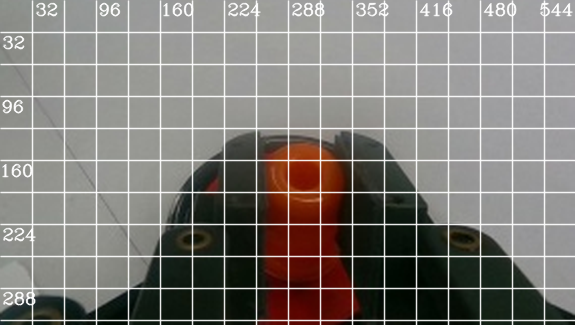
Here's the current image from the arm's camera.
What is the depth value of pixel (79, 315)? ~0.059 metres
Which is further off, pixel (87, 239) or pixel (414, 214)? pixel (87, 239)
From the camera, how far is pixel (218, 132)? ~0.156 metres
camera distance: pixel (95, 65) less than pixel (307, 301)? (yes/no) no
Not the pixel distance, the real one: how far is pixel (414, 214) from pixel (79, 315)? ~0.055 metres
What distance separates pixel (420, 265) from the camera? ~0.074 metres
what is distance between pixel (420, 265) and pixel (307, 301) ~0.029 metres
